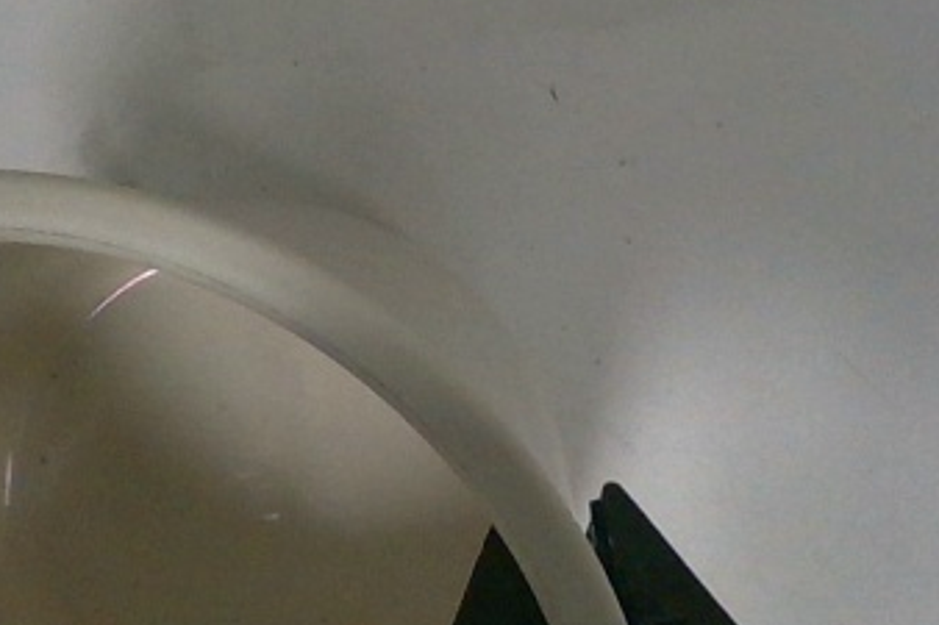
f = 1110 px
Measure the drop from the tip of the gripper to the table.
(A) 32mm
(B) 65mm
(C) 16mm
B
